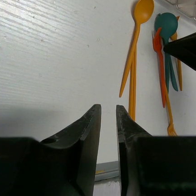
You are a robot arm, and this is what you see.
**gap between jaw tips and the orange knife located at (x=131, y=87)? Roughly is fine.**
181 mm

